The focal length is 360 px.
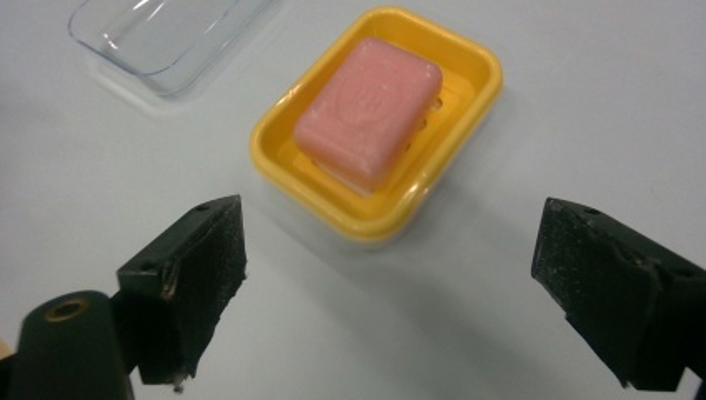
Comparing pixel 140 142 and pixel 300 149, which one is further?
pixel 140 142

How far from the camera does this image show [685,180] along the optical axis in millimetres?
199

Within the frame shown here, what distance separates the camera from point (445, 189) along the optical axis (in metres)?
0.208

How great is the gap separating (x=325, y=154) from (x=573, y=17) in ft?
0.674

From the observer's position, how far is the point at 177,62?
259mm

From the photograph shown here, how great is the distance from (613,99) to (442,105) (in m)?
0.107

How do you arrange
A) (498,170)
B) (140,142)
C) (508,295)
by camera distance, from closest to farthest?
1. (508,295)
2. (498,170)
3. (140,142)

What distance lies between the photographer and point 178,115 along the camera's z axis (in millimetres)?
242

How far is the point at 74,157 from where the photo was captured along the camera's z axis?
9.32 inches

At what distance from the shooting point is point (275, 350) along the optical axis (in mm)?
184

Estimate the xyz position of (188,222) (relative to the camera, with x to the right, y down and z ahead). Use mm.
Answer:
(-36, 5, 80)

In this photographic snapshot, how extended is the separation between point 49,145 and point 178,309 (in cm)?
25.2

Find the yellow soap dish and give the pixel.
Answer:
[440, 145]

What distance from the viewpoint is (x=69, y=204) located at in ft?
0.735

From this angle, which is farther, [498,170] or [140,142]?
[140,142]

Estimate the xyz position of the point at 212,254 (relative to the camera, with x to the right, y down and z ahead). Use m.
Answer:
(-0.031, 0.012, 0.079)

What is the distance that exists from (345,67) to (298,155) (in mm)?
54

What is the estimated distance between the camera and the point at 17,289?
206mm
